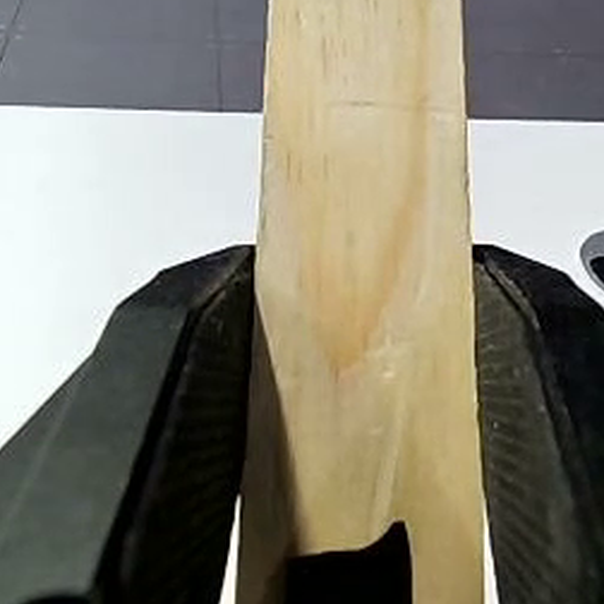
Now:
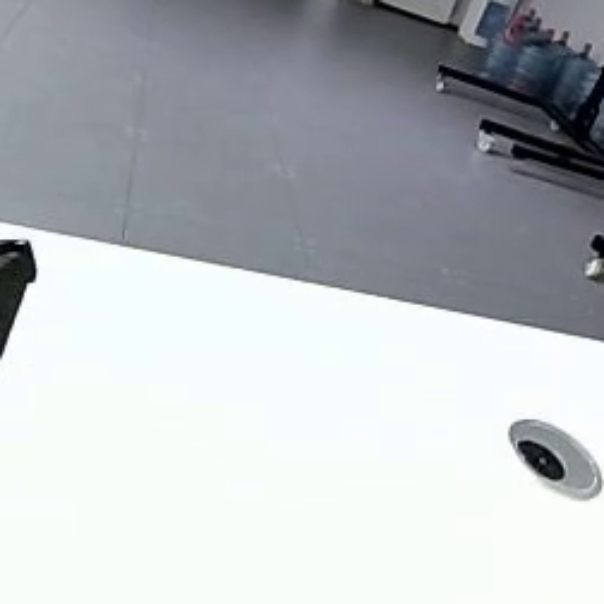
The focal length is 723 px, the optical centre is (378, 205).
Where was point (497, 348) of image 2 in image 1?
[568, 155]
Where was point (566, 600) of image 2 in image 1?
out of view
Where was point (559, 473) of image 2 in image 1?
out of view
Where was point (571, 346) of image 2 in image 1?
out of view
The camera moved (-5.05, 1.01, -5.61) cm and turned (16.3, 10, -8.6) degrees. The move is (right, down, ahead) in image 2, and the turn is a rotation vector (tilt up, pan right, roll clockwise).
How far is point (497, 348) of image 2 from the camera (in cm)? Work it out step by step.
In image 1: (568, 155)
Lens distortion: small
Without the rotation = (568, 155) rotated by (-16.3, -10, 8.6) degrees = (430, 381)
Parallax in x = 430 - 497 = -67 px
Pixels from centre = 430 - 378 = 52 px
Depth = (focal length * move right - pixels from centre * move ahead) / parallax = (723 * (-5.05) - 52 * (-5.61)) / (-67) = (-3651.15 - (-291.72)) / (-67) = -3359.43 / (-67) = 50.1 cm
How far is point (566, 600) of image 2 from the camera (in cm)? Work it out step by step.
In image 1: out of view, so can't triangulate
Depth by eye ≈ 33.8 cm
